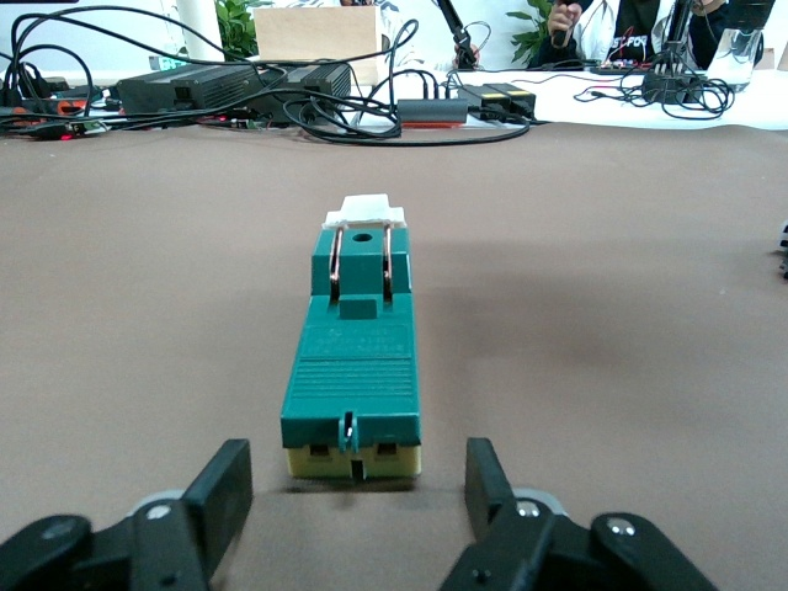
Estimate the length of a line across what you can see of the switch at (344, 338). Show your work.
Actual size ≈ 4.3 cm
Edge pixels: (299, 341), (416, 335)
Size in pixels = √((416 - 299)² + (341 - 335)²) = 117 px
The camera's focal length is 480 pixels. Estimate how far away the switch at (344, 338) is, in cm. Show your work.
Distance from the camera = focal length × actual size / size in pixels = 480 × 4.3 / 117 = 17.6 cm
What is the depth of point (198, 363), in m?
0.211
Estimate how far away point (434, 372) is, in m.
0.203
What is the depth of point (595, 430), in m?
0.174
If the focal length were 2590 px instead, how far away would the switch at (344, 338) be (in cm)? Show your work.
Distance from the camera = focal length × actual size / size in pixels = 2590 × 4.3 / 117 = 95.2 cm
